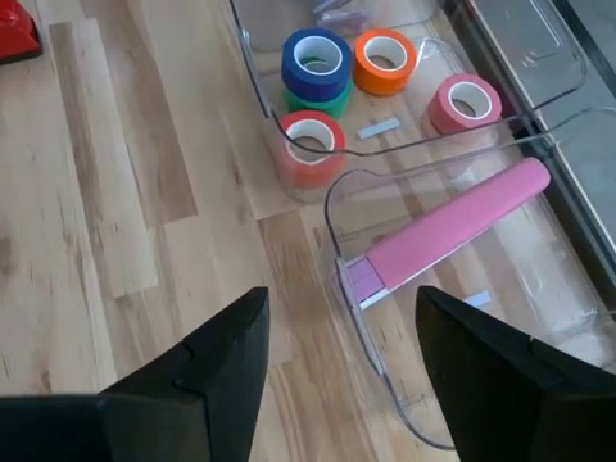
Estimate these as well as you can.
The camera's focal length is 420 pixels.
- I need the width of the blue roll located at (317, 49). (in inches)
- Close to 2.4 in.
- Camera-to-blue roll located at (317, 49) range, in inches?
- 14.5 in, roughly.
